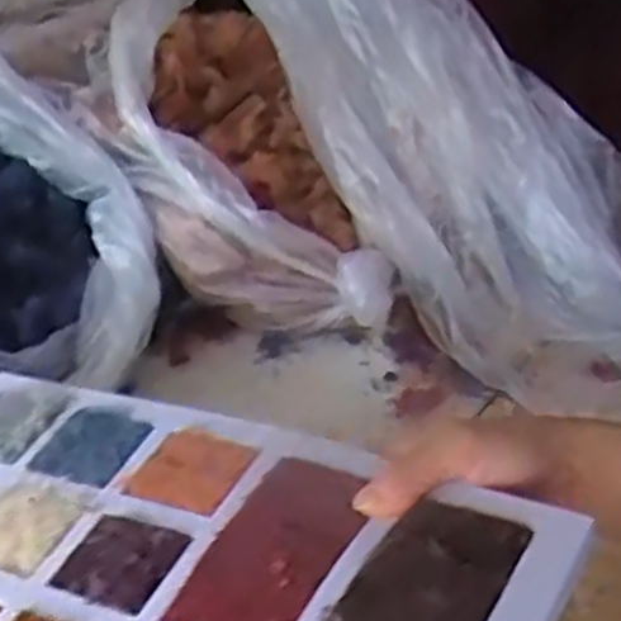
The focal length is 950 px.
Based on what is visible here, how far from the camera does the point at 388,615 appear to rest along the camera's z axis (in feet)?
1.107

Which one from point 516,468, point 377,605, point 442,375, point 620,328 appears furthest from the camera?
point 442,375

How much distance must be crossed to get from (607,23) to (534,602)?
51.2 cm

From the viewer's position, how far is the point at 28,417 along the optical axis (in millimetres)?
505

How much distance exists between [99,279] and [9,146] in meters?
0.117

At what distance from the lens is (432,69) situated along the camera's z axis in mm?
613

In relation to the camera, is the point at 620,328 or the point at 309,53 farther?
the point at 309,53

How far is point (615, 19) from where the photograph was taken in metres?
0.696

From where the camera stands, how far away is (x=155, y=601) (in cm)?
37.9

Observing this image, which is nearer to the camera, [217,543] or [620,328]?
[217,543]

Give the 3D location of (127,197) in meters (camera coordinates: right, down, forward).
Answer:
(-0.121, -0.076, 0.666)

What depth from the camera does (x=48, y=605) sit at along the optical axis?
39.8 centimetres

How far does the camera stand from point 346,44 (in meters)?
0.607

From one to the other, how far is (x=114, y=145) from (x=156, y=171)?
3.7 cm

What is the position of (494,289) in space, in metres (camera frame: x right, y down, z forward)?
(0.119, -0.013, 0.604)

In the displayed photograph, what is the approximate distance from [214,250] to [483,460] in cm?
30.7

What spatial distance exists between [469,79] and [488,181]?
0.227ft

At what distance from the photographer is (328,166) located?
0.651m

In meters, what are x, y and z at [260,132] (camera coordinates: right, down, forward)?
(-0.033, -0.125, 0.685)

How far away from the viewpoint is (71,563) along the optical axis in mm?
410

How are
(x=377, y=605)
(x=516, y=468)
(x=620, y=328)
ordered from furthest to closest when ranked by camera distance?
1. (x=620, y=328)
2. (x=516, y=468)
3. (x=377, y=605)

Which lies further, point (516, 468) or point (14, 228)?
point (14, 228)

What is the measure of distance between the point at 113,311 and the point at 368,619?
346mm
